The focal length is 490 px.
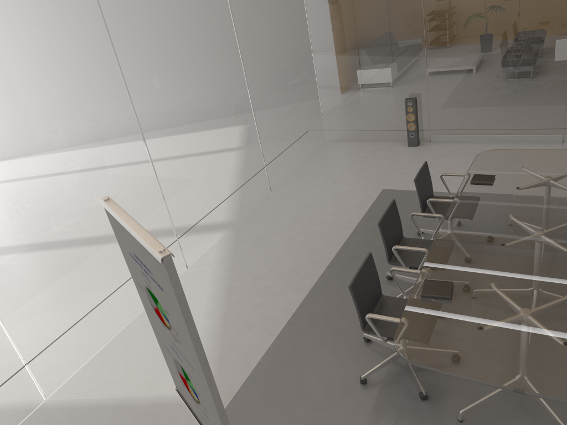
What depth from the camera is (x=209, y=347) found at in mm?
4199

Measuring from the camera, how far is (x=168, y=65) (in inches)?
193

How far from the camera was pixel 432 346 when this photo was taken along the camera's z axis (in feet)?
9.06

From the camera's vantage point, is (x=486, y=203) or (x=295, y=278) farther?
(x=295, y=278)

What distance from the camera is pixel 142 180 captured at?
4724 millimetres

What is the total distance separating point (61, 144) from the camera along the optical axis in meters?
3.95

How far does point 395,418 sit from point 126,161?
3.14 meters

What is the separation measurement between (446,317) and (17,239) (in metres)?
3.10

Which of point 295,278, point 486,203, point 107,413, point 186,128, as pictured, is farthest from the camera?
point 186,128

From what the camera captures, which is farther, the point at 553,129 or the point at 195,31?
the point at 553,129

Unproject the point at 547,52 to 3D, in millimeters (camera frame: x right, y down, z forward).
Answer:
(3234, -1961, 6006)

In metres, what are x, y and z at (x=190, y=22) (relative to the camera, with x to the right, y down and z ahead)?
(-0.97, -1.99, 5.14)

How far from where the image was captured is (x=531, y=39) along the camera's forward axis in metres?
6.02

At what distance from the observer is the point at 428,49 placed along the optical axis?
665cm

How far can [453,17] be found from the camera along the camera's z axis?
6.31 metres

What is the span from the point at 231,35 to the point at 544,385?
483cm

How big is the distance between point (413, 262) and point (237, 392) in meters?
1.72

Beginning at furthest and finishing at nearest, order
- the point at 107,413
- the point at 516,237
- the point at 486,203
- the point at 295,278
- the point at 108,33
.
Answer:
the point at 295,278 > the point at 108,33 > the point at 486,203 > the point at 107,413 > the point at 516,237

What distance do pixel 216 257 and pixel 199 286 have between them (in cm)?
54

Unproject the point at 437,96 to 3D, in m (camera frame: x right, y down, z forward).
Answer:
(2.16, -1.63, 6.90)

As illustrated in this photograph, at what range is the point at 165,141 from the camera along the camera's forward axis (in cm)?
496

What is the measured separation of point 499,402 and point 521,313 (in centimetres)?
73

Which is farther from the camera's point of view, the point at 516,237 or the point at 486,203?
the point at 486,203
